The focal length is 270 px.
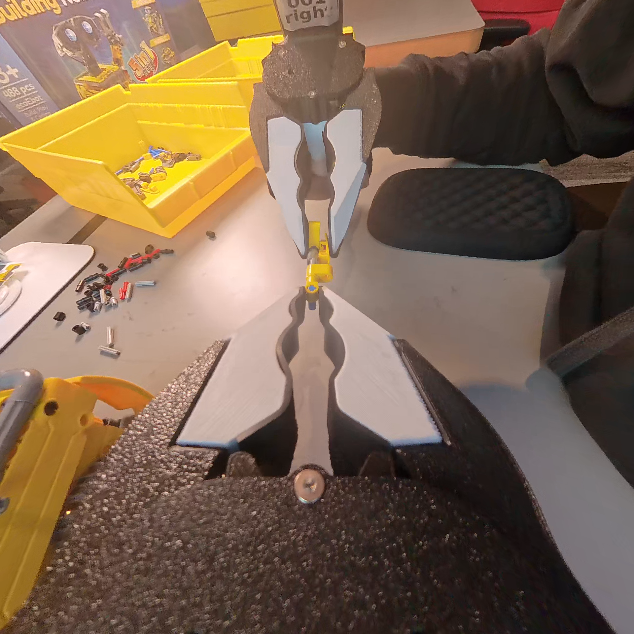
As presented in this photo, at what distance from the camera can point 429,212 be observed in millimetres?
264

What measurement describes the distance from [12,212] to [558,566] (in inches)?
111.40

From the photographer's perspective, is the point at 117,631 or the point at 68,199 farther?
the point at 68,199

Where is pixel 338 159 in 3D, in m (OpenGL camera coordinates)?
(0.015, 0.107, -0.181)

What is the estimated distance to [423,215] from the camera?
0.863ft

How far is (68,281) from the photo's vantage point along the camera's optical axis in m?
0.324

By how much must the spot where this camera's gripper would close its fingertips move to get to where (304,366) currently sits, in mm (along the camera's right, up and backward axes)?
(-10, -54, -60)

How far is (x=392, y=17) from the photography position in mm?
612

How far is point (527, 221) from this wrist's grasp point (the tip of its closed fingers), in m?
0.216

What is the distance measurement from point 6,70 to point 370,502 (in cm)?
68.1

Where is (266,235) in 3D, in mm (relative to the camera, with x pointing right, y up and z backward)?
(-61, 97, -318)

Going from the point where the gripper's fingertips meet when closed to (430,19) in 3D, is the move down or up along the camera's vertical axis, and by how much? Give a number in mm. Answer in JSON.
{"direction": "up", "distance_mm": 589}

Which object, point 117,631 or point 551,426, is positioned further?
point 551,426

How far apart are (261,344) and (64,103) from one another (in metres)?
0.633

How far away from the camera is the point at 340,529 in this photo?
46 mm

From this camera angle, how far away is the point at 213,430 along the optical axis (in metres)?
0.066

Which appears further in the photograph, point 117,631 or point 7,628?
point 7,628

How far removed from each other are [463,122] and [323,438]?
0.332 meters

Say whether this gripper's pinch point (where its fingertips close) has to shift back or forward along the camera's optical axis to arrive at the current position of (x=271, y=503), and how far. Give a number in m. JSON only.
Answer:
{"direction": "back", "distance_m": 0.103}

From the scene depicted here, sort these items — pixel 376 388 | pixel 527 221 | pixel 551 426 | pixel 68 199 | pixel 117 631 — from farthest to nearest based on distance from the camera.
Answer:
1. pixel 68 199
2. pixel 527 221
3. pixel 551 426
4. pixel 376 388
5. pixel 117 631

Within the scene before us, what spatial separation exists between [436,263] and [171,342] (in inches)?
10.22

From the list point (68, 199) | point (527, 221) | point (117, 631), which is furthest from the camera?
point (68, 199)

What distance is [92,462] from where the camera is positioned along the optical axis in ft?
0.405

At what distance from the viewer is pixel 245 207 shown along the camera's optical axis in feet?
1.186

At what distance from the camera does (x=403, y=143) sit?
11.30 inches

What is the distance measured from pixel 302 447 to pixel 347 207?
0.165 m

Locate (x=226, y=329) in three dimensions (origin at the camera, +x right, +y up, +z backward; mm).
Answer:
(-84, -12, -247)
